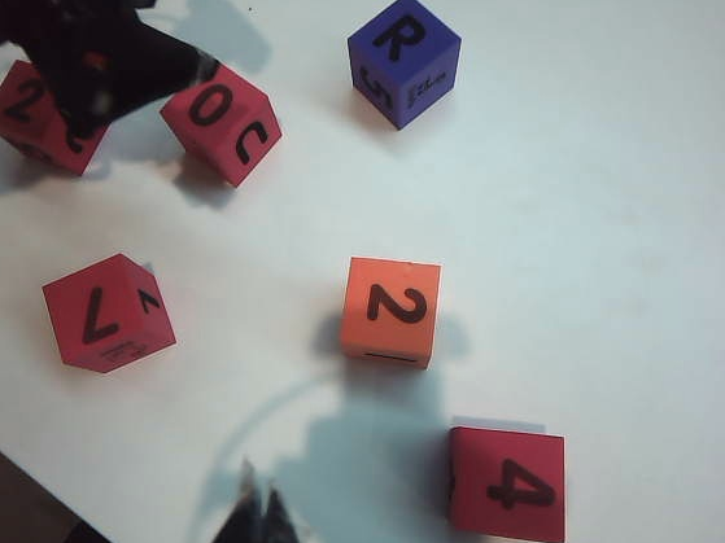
[INFO] the purple cube near (x=404, y=53) width, estimated (millimetres): 66
[INFO] the red block near (x=106, y=310) depth (from camera) (millimetres): 340
[INFO] the red cube near (x=22, y=114) camera range (millimetres): 387
